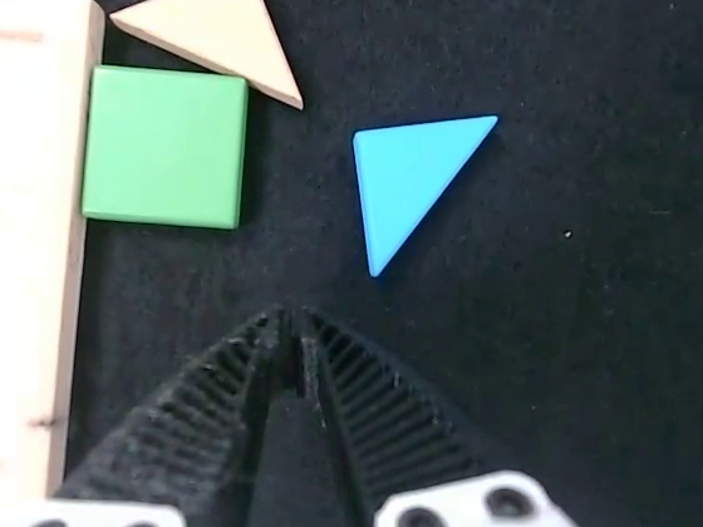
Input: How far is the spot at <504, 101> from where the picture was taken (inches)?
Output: 5.7
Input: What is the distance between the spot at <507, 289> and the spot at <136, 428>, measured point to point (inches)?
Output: 3.6
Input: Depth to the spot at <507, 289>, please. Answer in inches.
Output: 5.7
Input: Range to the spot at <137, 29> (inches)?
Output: 5.3
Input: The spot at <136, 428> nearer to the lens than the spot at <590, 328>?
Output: Yes
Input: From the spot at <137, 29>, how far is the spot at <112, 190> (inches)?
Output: 1.6
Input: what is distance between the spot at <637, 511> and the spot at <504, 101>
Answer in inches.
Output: 4.3
